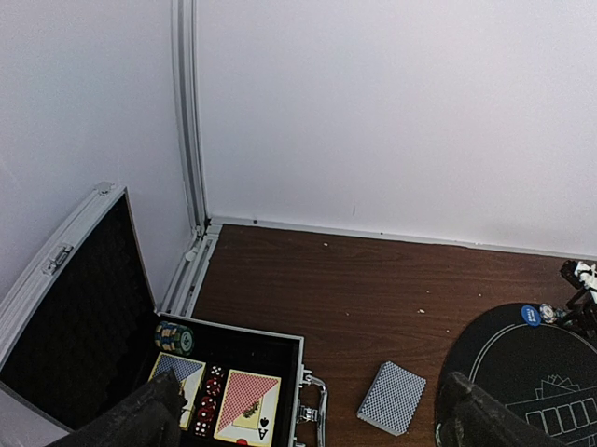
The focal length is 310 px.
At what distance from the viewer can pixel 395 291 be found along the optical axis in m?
0.510

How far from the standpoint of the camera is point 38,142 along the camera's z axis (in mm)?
190

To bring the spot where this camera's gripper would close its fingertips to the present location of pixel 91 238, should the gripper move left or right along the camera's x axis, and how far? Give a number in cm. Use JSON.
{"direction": "left", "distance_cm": 18.8}

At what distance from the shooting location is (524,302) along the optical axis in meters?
0.507

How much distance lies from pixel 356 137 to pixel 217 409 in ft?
1.511

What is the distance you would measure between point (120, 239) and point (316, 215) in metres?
0.400

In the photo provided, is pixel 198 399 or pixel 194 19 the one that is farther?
pixel 194 19

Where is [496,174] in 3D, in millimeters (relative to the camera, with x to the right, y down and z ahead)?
(375, -114, 534)

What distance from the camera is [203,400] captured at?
31.8 centimetres

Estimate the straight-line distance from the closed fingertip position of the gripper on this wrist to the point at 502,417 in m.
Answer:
0.060

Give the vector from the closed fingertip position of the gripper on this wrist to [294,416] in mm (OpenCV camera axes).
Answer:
(-14, 153, 217)

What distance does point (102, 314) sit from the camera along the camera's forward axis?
0.267 meters

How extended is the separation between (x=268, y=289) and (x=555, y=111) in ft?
2.060

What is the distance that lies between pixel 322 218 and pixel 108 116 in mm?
434

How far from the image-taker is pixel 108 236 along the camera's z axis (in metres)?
0.261

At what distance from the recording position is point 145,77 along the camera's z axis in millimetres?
347

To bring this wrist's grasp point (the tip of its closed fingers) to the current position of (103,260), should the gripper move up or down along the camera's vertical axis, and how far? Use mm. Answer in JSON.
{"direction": "up", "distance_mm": 26}

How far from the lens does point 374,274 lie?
54.0 centimetres

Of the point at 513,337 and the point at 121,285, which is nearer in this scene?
the point at 121,285

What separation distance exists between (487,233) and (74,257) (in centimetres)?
72.3

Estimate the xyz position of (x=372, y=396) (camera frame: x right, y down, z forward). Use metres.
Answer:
(0.082, 0.204, 0.348)

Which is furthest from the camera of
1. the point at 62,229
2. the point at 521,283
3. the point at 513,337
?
the point at 521,283

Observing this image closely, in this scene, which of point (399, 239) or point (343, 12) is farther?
point (399, 239)

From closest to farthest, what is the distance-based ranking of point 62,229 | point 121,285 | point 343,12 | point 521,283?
point 62,229
point 121,285
point 343,12
point 521,283

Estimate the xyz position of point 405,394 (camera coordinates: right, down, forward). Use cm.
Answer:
(12.7, 20.7, 35.2)

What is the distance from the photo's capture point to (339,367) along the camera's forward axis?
15.59 inches

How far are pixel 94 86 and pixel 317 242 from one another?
45.0 cm
